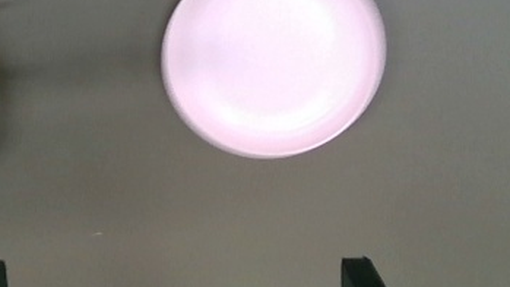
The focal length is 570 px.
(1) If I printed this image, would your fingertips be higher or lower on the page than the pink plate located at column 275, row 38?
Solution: Lower
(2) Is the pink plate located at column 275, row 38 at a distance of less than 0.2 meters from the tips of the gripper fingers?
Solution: No
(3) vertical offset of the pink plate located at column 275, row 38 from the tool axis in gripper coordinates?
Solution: Up: 0.039 meters
